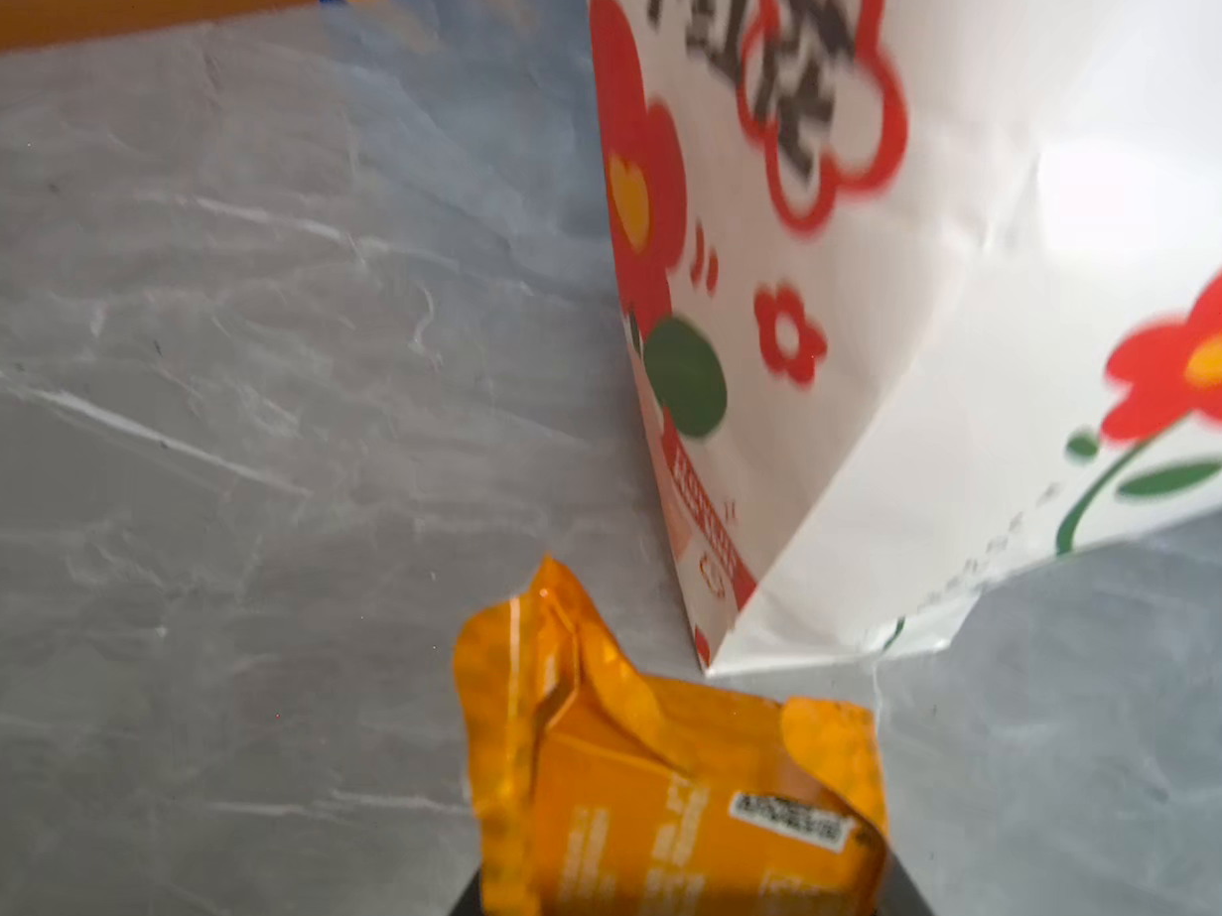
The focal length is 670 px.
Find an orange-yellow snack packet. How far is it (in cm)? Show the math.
Location: (674, 901)
Edge pixels: (480, 824), (885, 824)
Size in the image = 885 - 480 = 405 px
Physical size ≈ 4.4 cm
Distance from the camera = focal length × physical size / size in the image = 670 × 4.4 / 405 = 7.3 cm
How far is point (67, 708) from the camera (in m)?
0.242
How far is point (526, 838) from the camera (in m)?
0.070
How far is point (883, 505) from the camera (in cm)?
15.1
